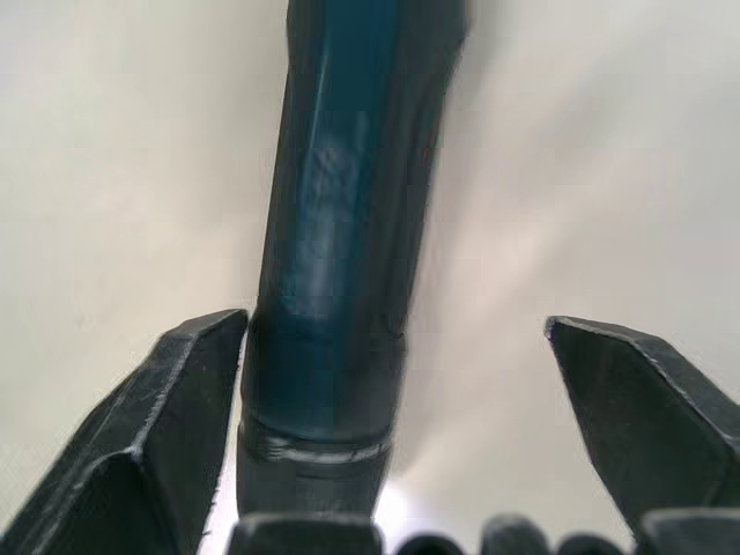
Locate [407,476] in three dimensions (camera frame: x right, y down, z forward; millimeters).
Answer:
(9, 49, 111)

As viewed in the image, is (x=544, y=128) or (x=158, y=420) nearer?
(x=158, y=420)

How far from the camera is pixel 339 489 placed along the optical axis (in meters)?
0.093

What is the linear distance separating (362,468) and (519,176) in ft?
0.242

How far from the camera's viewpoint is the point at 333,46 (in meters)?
0.078

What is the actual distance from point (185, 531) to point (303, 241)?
0.050 m

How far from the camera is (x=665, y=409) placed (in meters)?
0.067

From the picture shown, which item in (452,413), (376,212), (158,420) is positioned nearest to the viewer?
(158,420)

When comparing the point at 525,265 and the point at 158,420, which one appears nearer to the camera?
the point at 158,420

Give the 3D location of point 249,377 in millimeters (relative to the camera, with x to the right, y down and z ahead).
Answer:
(-25, 21, 93)

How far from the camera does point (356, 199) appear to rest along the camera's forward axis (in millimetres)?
82

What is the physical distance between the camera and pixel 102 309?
0.114 meters

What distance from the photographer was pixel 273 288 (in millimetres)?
87

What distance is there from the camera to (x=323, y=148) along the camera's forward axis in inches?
3.16

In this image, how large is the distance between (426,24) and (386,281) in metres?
0.046

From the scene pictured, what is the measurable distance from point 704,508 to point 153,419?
0.246 feet

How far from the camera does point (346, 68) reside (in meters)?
0.078

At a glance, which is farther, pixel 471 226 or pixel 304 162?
pixel 471 226

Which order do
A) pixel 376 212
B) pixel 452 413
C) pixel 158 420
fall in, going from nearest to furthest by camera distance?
pixel 158 420, pixel 376 212, pixel 452 413

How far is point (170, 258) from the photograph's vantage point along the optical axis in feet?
0.361

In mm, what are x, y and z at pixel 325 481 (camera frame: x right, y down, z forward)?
(-10, 41, 92)

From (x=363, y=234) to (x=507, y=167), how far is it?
43 mm

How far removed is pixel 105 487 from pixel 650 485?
0.079 m
